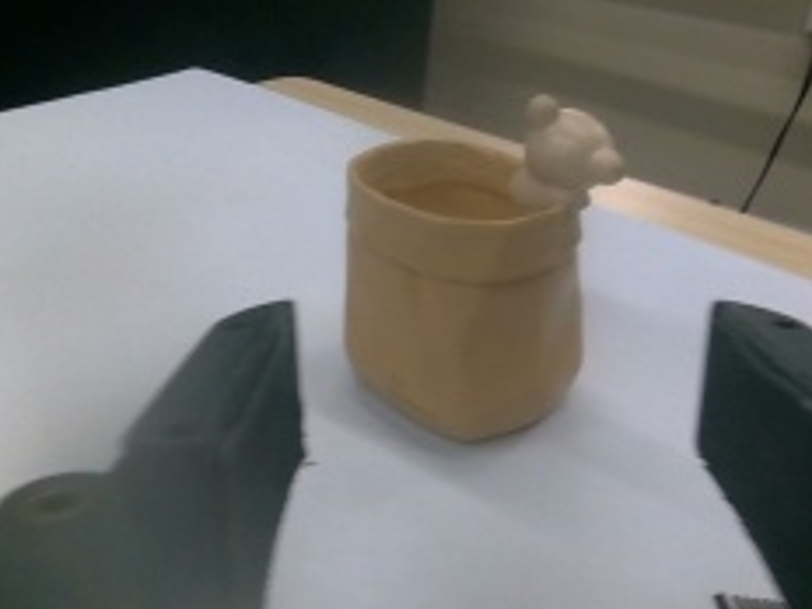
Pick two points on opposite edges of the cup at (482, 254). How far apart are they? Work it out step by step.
Physical size ≈ 10.2 cm
Edge pixels: (477, 439), (485, 149)
Size in the image = √((485 − 477)² + (439 − 149)²) = 290 px
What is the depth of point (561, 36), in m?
1.581
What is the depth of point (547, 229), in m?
0.223
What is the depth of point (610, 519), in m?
0.225
